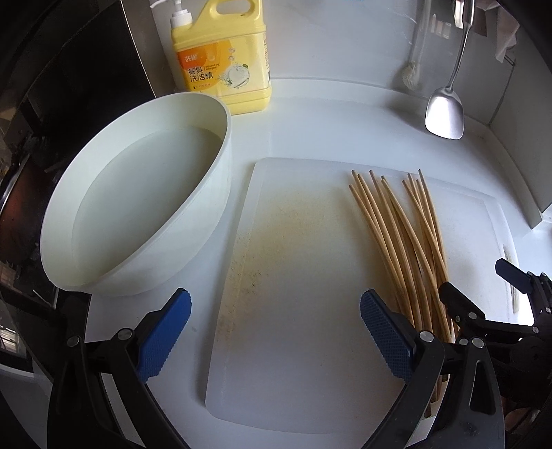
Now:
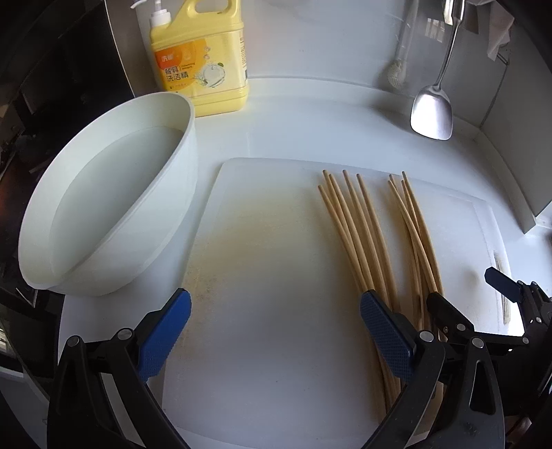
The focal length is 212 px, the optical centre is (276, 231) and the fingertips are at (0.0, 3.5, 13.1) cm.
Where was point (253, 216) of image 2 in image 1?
[290, 214]
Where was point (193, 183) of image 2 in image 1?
[228, 182]
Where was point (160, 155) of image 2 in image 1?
[190, 155]
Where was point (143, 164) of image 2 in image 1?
[172, 163]
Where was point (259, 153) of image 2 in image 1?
[288, 153]
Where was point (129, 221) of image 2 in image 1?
[178, 220]
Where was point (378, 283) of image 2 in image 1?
[407, 275]
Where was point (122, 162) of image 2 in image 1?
[149, 161]
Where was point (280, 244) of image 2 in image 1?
[318, 240]
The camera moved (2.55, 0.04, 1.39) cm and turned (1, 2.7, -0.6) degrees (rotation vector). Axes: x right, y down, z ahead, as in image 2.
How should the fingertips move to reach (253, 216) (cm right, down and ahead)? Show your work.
Same point in image 1: (290, 214)
Lens distortion: small
Without the rotation = (290, 214) rotated by (-1, -2.7, 0.6) degrees = (280, 218)
Parallax in x = 280 - 253 = 27 px
Pixels from centre = 280 - 276 = 4 px
Depth = (focal length × move right - pixels from centre × move ahead) / parallax = (212 × 2.55 - 4 × 1.39) / 27 = (540.6 - 5.56) / 27 = 535.04 / 27 = 19.8 cm
Right of the camera = (x - centre x) × depth / focal length = (253 - 276) × 19.8 / 212 = -2.1 cm
Down from the camera = (y - centre y) × depth / focal length = (216 - 231) × 19.8 / 212 = -1.4 cm
From the fingertips = (right, down, depth) - fingertips = (-2.1, -1.4, 19.8) - (0.0, 3.5, 13.1) = (-2.1, -4.9, 6.7) cm
Between the fingers? no
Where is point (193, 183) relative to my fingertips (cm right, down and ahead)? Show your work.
Same point in image 1: (228, 182)
Lens distortion: too large to triangulate
Estimated depth ≈ 19.7 cm
Right of the camera ≈ -8.3 cm
Down from the camera ≈ -4.8 cm
From the fingertips = (right, down, depth) - fingertips = (-8.3, -4.8, 19.7) - (0.0, 3.5, 13.1) = (-8.3, -8.3, 6.6) cm
Between the fingers? no
